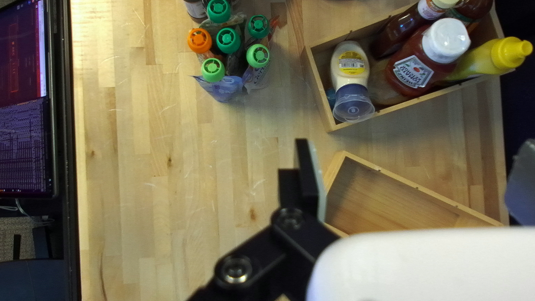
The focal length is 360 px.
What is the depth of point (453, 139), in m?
0.649
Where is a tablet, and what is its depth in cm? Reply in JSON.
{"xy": [19, 24], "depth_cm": 64.8}
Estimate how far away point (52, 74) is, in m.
0.613
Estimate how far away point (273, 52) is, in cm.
64.2
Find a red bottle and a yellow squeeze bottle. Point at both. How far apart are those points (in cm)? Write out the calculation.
Red bottle: pixel (420, 65), depth ≈ 49.6 cm
Yellow squeeze bottle: pixel (493, 59), depth ≈ 47.4 cm
Offset across the image ≈ 8.7 cm
Depth offset = 49.6 - 47.4 = 2.2 cm
Total distance = √(offset across the image² + depth offset²) = √(8.7² + 2.2²) = 9.0 cm
